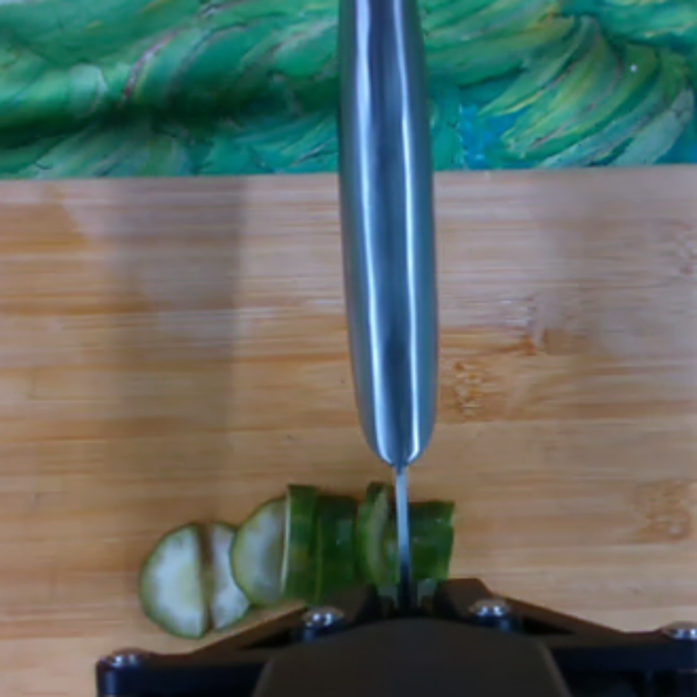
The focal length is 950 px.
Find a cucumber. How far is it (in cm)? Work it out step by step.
Location: (261, 537)
Edge pixels: (257, 509), (257, 604)
Apparent size = 604 - 509 = 95 px
Physical size ≈ 2.8 cm
Distance from the camera = focal length * physical size / apparent size = 950 * 2.8 / 95 = 28.0 cm
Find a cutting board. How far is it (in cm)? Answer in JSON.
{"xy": [85, 392], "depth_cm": 29.3}
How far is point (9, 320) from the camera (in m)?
0.291
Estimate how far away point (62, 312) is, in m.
0.292
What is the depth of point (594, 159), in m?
0.309
